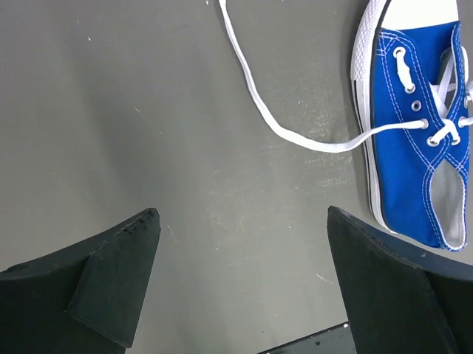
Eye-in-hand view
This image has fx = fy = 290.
<question>how much left or right till im lined up with the shoe at pixel <411, 112>
(1) left: 15.2 cm
(2) right: 15.2 cm</question>
<answer>2</answer>
<question>Distance from the jaw tips to the shoe at pixel <411, 112> along the approach axis?
(1) 13.1 cm
(2) 2.8 cm
(3) 7.8 cm
(4) 4.6 cm</question>
<answer>1</answer>
